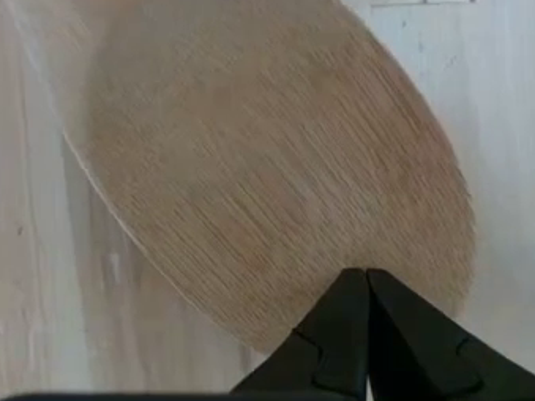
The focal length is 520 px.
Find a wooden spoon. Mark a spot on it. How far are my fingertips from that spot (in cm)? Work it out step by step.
Where the fingertips would meet: at (367, 289), depth: about 10.9 cm
Wooden spoon: at (256, 136), depth: about 10.3 cm
Forward = object depth - fingertip depth = 10.3 - 10.9 = -0.6 cm
Right of the fingertips: about -2.3 cm
Down from the fingertips: about -3.2 cm
Total distance = sqrt(forward^2 + right^2 + down^2) = sqrt((-0.6)^2 + (-2.3)^2 + (-3.2)^2) = 4.0 cm
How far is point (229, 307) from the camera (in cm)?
10.7
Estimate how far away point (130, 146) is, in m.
0.10
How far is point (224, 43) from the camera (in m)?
0.10
